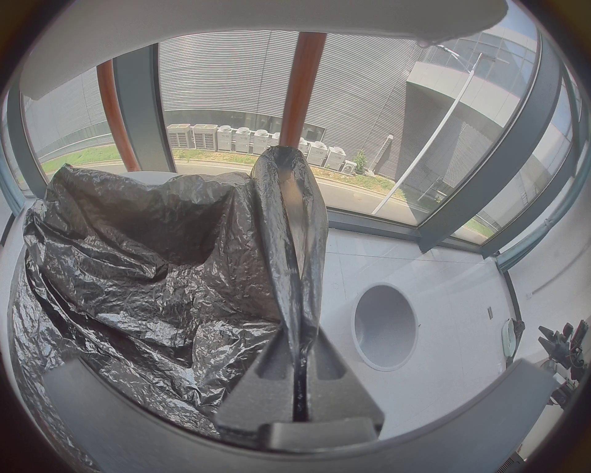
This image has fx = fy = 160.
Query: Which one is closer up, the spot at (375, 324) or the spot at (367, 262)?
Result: The spot at (375, 324)
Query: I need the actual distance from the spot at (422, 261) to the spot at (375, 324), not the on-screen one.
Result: 70.0 cm
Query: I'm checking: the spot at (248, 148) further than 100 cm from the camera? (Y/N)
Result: N
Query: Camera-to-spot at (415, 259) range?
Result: 83.9 cm
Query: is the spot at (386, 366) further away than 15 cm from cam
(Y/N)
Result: Y
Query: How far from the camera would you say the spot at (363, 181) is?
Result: 66.0 cm
